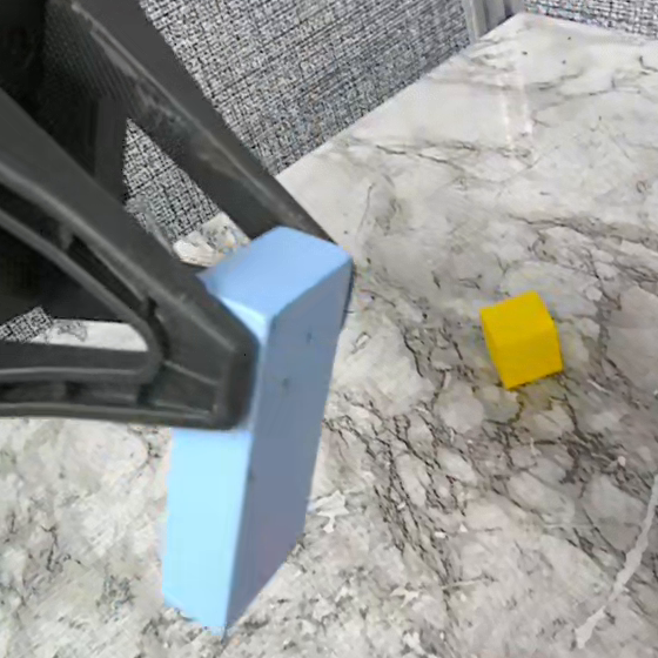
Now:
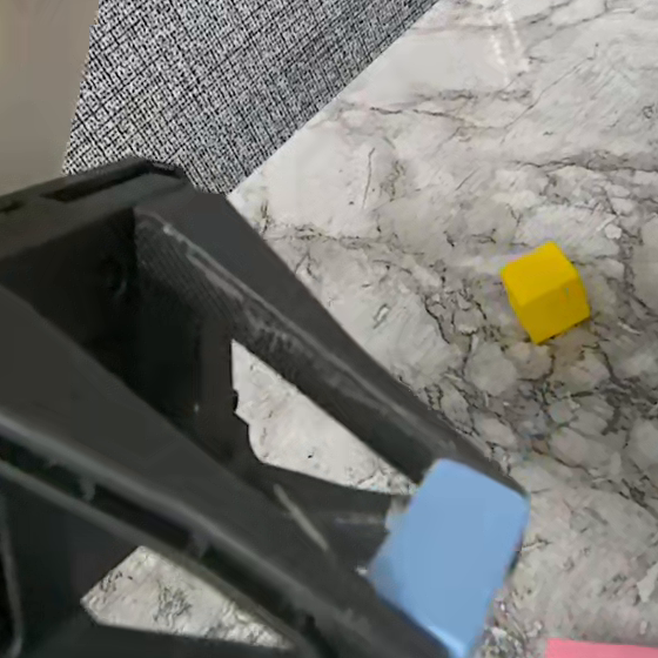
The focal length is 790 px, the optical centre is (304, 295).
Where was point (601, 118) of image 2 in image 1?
[595, 186]
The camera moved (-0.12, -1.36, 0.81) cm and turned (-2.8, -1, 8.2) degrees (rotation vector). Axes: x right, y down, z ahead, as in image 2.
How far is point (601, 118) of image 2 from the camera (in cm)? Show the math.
Match in image 1: (595, 186)
Lens distortion: small, but non-square pixels can throw off triangulation
Depth by eye ≈ 50.4 cm
